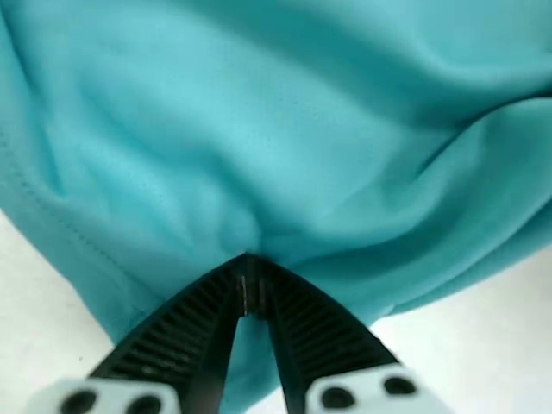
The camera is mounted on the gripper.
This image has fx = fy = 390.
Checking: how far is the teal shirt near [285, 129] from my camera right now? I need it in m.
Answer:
Approx. 0.109 meters.
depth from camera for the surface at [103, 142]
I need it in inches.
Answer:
Approx. 4.3 inches.
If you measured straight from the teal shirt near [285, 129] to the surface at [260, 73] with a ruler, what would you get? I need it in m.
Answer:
Approx. 0.016 meters.
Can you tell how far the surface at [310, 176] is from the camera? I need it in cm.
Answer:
Approx. 11.2 centimeters.
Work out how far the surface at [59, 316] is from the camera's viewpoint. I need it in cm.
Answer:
Approx. 13.8 centimeters.
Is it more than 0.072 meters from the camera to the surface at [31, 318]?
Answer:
Yes.
